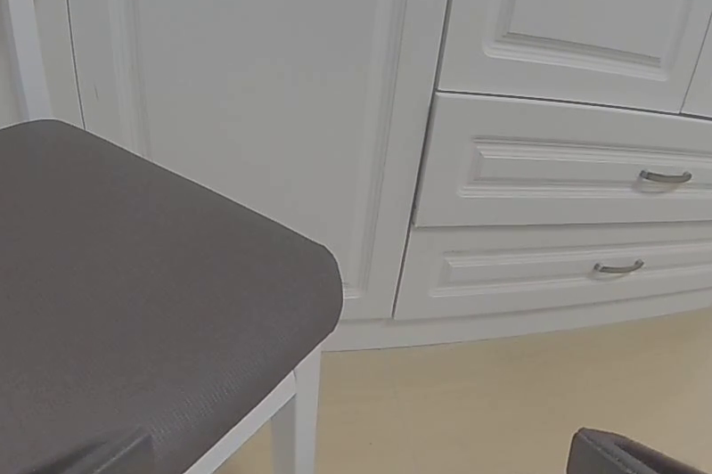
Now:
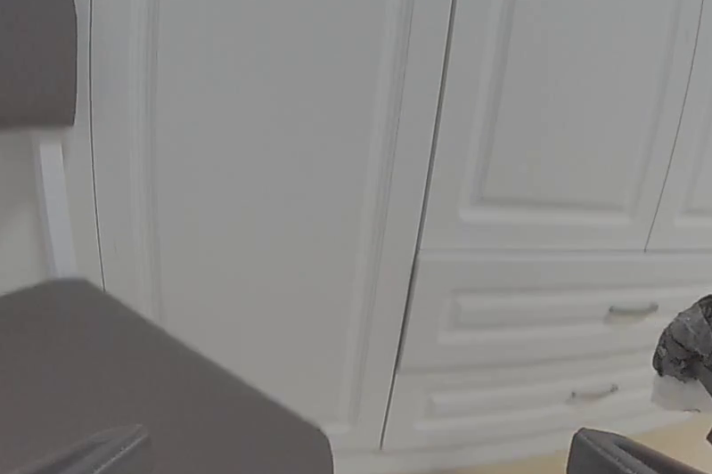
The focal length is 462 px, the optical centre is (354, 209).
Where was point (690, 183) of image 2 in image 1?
out of view
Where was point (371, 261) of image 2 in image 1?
[384, 100]
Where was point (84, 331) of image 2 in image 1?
[55, 166]
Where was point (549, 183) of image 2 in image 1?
[581, 22]
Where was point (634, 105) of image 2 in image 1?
out of view
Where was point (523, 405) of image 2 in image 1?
[544, 276]
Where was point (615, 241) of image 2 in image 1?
[649, 96]
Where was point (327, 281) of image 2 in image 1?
[335, 123]
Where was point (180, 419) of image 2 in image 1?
[157, 242]
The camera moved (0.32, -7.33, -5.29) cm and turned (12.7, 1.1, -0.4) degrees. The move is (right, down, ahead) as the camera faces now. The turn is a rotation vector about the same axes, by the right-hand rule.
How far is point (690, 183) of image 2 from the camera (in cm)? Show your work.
Match in image 1: out of view, so can't triangulate
Depth by eye ≈ 64.6 cm
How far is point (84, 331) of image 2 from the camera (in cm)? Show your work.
Match in image 1: (55, 166)
Lens distortion: too large to triangulate
Depth by eye ≈ 36.6 cm
